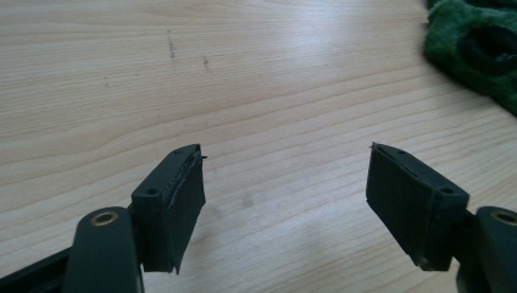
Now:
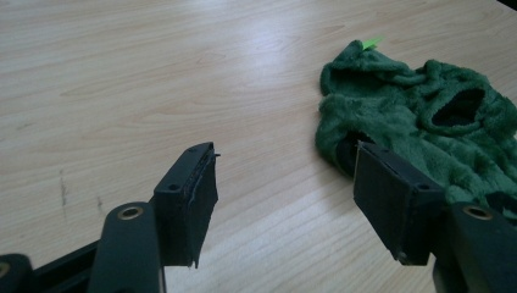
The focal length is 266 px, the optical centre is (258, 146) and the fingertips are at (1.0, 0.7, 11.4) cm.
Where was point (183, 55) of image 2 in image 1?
out of view
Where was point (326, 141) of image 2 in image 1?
[440, 40]
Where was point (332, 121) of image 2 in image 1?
[447, 24]
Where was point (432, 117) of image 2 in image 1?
out of view
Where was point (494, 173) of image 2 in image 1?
out of view
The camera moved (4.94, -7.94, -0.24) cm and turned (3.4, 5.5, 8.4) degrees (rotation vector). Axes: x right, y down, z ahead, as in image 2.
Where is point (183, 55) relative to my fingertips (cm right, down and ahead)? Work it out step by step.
Same point in image 1: out of view, so can't triangulate
Estimated depth ≈ 27.8 cm
Right of the camera = (x - centre x) * depth / focal length = (183 - 258) * 27.8 / 266 = -7.8 cm
Down from the camera = (y - centre y) * depth / focal length = (55 - 146) * 27.8 / 266 = -9.5 cm
From the fingertips = (right, down, depth) - fingertips = (-7.8, -9.5, 27.8) - (1.0, 0.7, 11.4) = (-8.8, -10.2, 16.4) cm
Between the fingers? no
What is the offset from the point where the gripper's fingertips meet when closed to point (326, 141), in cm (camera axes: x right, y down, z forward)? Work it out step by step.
Same point in image 1: (440, 40)
Lens distortion: small
Corrected for the turn = (440, 40) rotated by (-3.4, -5.5, -8.4) degrees = (387, 42)
Disparity in y = 42 - 141 = -99 px
Pixels from centre = 42 - 146 = -104 px
Depth = (focal length * move down - pixels from centre * move ahead) / disparity = (266 * (-7.94) - (-104) * (-0.24)) / (-99) = (-2112.04 - 24.96) / (-99) = -2137 / (-99) = 21.6 cm
Right of the camera = (x - centre x) * depth / focal length = (326 - 258) * 21.6 / 266 = 5.5 cm
Down from the camera = (y - centre y) * depth / focal length = (141 - 146) * 21.6 / 266 = -0.4 cm
From the fingertips = (right, down, depth) - fingertips = (5.5, -0.4, 21.6) - (1.0, 0.7, 11.4) = (4.5, -1.1, 10.2) cm
Between the fingers? no
